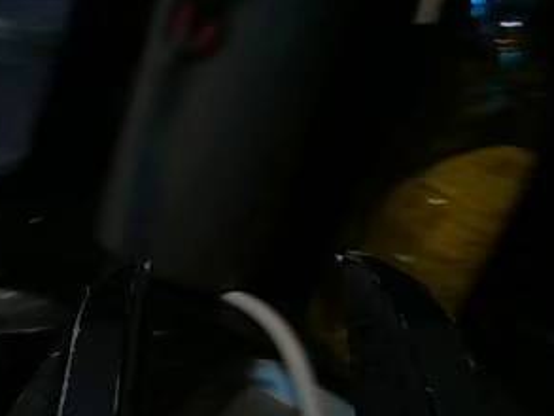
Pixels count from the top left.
Question: Let me know the depth of pixel <2, 148>. [cm]
Answer: Roughly 50cm.

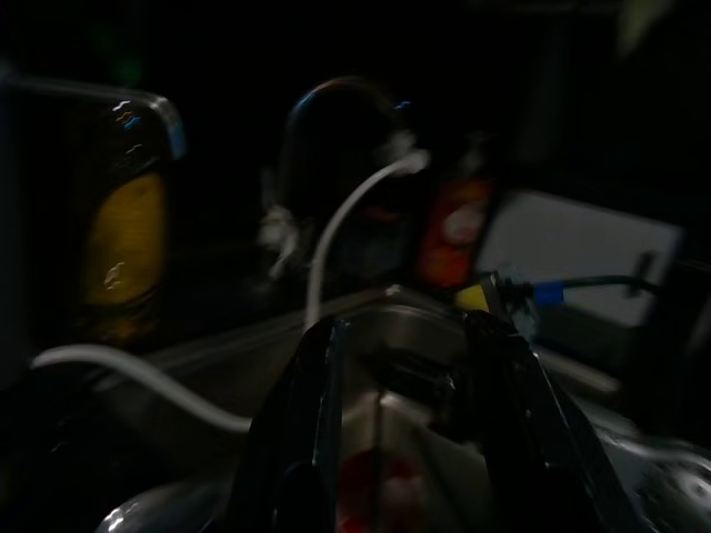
Question: Let me know the depth of pixel <354, 494>. [cm]
Answer: Roughly 58cm.

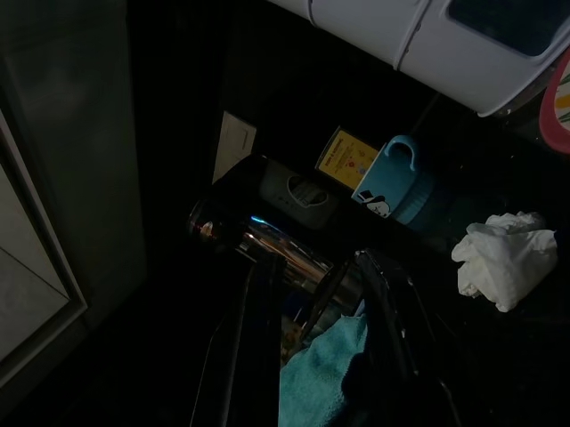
Question: Let me know the depth of pixel <361, 186>. [cm]
Answer: Roughly 47cm.

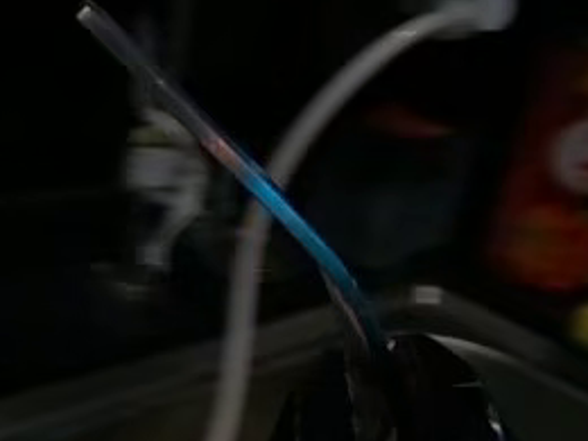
Question: Let me know the depth of pixel <252, 299>. [cm]
Answer: Roughly 55cm.

